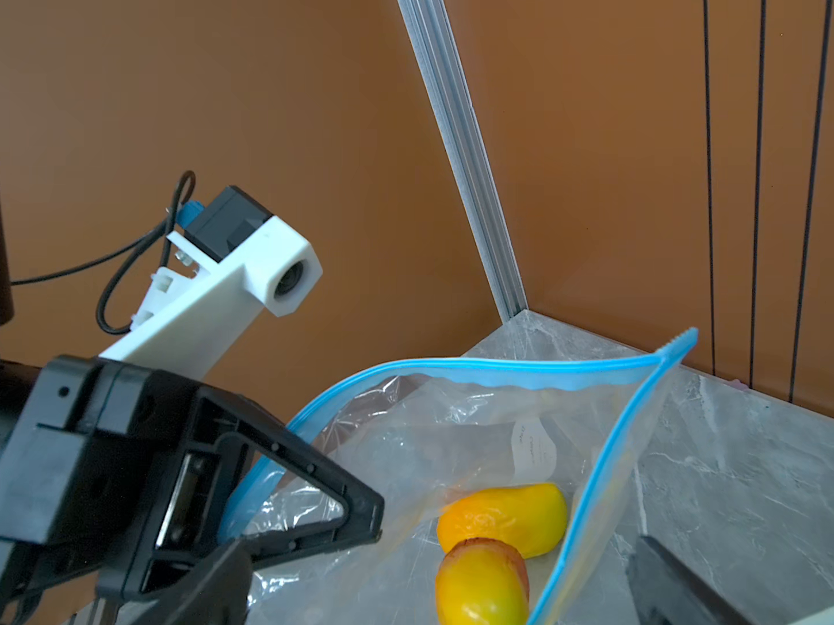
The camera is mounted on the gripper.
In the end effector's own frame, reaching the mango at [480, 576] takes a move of 0.023 metres right, 0.140 metres down and 0.088 metres forward.
